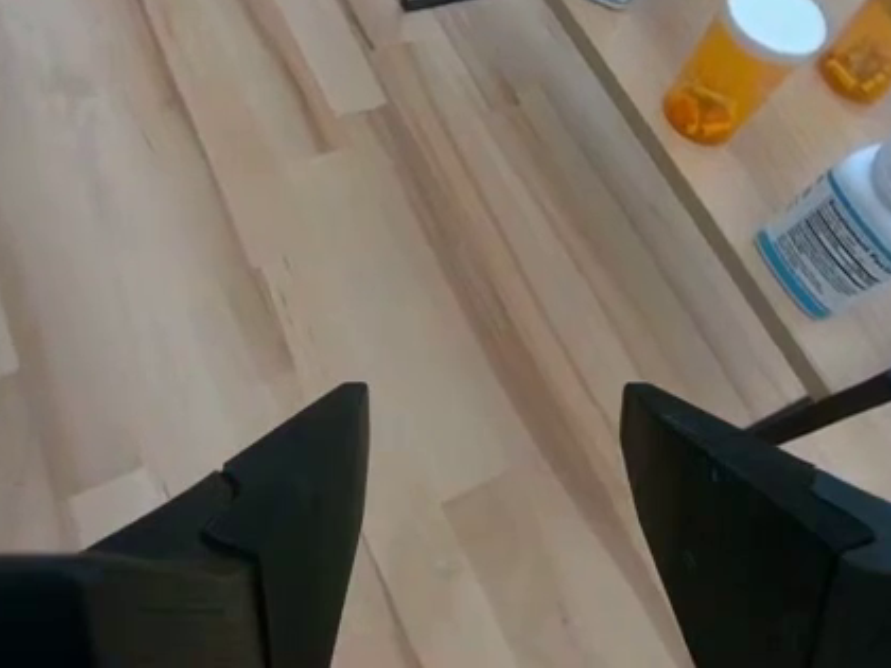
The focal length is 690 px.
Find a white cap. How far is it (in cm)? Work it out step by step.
Location: (775, 20)
Edges: (725, 8), (826, 33)
Size in pixels = √((826 − 725)² + (33 − 8)²) = 104 px
Physical size ≈ 4.5 cm
Distance = focal length × physical size / size in pixels = 690 × 4.5 / 104 = 29.9 cm
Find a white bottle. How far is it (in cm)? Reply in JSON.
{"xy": [883, 213], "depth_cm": 25.4}
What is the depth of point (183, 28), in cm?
50.0
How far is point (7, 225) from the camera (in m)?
0.413
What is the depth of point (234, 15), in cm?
51.3
